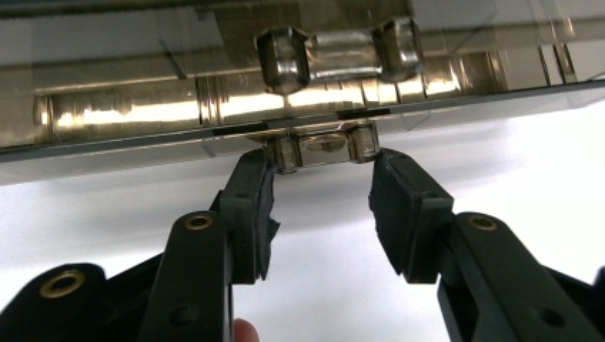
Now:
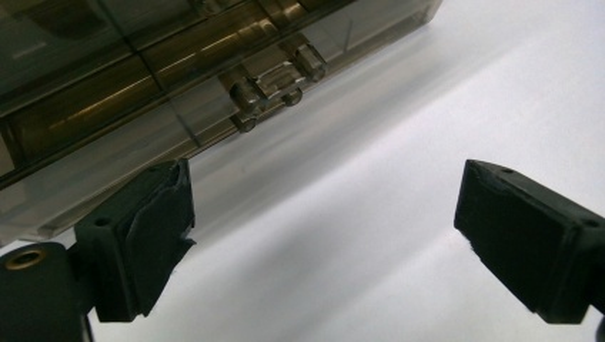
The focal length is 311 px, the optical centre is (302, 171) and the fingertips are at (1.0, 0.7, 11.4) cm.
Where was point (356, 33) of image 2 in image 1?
[426, 123]
